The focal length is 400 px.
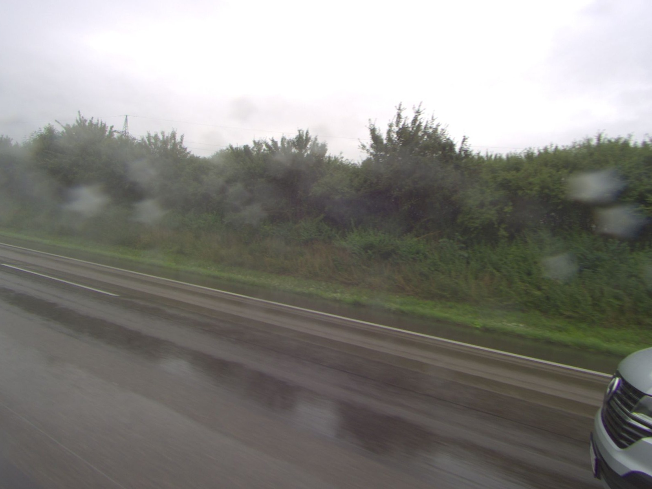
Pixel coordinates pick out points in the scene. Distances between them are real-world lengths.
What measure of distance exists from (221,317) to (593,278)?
533 inches

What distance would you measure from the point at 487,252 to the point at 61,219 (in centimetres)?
3343

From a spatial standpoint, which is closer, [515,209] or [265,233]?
[515,209]

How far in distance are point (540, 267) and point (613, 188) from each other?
437 centimetres

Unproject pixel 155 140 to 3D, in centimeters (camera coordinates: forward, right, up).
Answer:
(3019, -1278, 748)

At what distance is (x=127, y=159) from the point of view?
110 feet

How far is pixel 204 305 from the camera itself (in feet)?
31.2

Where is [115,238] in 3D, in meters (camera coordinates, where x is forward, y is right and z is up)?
(27.52, -14.47, 0.43)

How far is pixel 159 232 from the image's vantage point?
2673 cm

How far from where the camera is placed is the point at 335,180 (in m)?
22.5

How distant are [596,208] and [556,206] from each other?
1.50 m

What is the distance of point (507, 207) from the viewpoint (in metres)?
18.0

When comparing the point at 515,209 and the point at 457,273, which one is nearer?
the point at 457,273

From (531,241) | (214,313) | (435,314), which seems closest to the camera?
(214,313)

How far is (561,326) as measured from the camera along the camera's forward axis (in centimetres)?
1327

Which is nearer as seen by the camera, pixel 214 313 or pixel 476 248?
pixel 214 313

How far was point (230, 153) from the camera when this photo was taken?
3040 centimetres

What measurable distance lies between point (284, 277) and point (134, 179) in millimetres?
19932

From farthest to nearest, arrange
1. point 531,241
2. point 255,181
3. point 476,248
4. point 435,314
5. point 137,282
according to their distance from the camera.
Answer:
point 255,181 → point 476,248 → point 531,241 → point 435,314 → point 137,282

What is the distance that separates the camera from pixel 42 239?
27519 millimetres

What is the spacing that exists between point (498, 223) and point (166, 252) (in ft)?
61.6

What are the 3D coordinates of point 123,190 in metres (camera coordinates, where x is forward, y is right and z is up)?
(33.14, -16.73, 4.24)

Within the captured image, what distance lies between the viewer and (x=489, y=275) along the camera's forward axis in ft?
53.0
